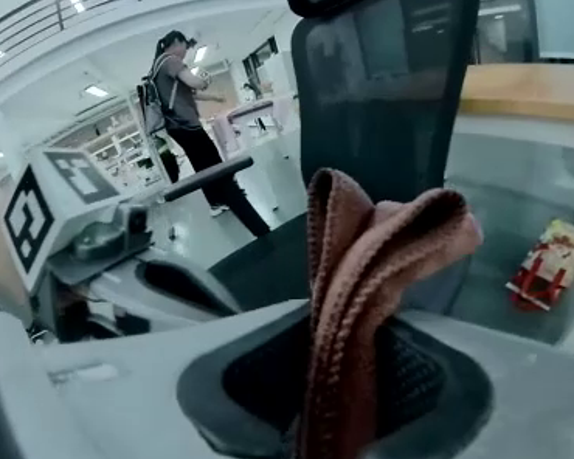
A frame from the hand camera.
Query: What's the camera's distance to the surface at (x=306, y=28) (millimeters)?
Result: 472 millimetres
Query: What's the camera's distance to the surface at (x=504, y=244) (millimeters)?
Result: 790 millimetres
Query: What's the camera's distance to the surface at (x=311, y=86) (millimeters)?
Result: 529 millimetres
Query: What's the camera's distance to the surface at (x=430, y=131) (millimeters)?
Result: 302 millimetres
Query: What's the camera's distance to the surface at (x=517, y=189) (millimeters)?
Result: 966 millimetres
